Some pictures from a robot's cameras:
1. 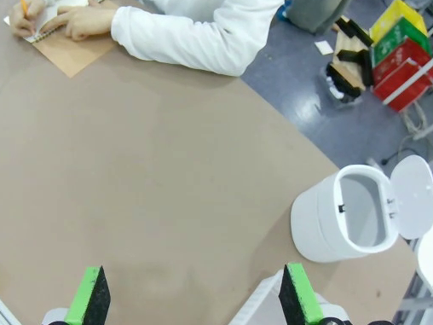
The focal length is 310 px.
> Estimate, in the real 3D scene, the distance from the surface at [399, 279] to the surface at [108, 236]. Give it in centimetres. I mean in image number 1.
It comes to 57.6 cm.
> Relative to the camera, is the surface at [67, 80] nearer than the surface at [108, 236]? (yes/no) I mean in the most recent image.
No
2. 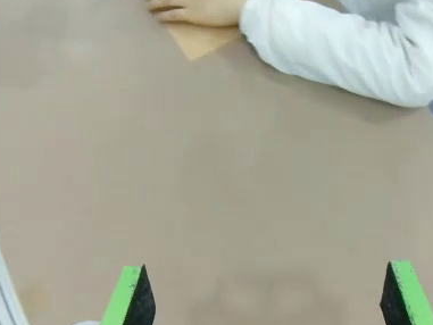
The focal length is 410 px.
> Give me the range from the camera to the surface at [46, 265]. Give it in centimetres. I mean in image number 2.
It's 47.7 cm away.
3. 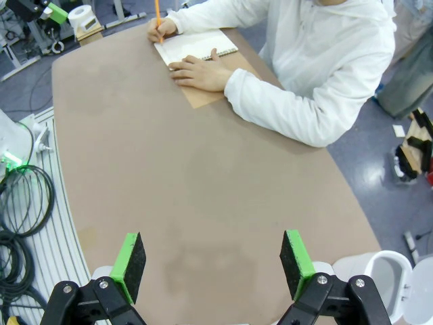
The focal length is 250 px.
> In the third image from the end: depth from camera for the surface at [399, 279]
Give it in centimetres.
Maybe 53.9 cm.
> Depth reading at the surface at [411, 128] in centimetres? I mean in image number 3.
It's 170.8 cm away.
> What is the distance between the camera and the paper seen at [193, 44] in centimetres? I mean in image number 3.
65.5 cm.
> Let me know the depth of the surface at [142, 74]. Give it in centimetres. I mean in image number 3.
61.0 cm or so.
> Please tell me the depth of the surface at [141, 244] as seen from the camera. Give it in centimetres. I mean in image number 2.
It's roughly 47.8 cm from the lens.
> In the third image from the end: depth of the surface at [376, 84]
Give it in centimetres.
196.0 cm, roughly.
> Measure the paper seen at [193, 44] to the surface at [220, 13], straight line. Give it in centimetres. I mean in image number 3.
They're about 14.1 cm apart.
